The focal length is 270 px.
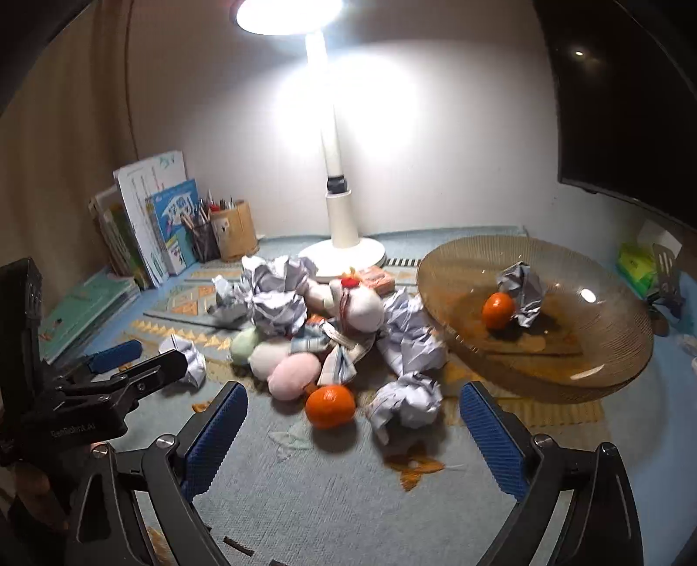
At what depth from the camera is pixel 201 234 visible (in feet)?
1.847

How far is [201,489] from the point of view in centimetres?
6.1

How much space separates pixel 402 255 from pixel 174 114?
0.712 metres

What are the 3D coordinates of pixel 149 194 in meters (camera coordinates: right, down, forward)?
(-0.476, -0.269, 0.458)

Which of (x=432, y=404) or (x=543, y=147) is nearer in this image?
(x=432, y=404)

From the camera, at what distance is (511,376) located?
5.74 inches

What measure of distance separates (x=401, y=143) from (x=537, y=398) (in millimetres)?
446

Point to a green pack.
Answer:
(636, 265)

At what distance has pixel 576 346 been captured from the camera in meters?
0.226

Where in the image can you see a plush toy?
(357, 304)

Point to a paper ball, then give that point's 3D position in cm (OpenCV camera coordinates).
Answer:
(523, 287), at (19.7, -2.5, 26.2)

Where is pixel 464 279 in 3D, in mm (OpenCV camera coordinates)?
(143, -37, 319)

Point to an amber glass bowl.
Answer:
[566, 370]

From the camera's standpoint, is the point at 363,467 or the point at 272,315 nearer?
the point at 363,467

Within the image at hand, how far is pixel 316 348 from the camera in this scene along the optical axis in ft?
0.831

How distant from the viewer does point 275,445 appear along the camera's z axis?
0.198 metres

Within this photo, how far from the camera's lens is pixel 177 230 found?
0.536 meters

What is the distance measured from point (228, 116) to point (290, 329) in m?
0.535

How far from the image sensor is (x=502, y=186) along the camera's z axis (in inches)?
15.58

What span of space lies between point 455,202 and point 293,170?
33.0 cm

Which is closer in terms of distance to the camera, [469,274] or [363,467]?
[363,467]
